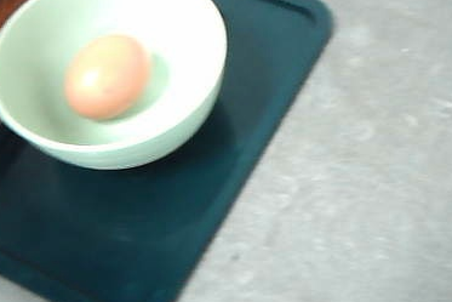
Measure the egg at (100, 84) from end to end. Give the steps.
True span ≈ 5.7 cm
Endpoints: (81, 114), (132, 37)
Span in pixels = √((132 - 81)² + (114 - 37)²) = 92 px
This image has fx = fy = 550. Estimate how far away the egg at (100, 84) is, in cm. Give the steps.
Depth = focal length × true span / span in pixels = 550 × 5.7 / 92 = 34.1 cm
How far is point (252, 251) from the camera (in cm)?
31.9
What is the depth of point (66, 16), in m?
0.338
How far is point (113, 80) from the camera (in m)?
0.327
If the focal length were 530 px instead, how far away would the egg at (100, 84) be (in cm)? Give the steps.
Depth = focal length × true span / span in pixels = 530 × 5.7 / 92 = 32.8 cm
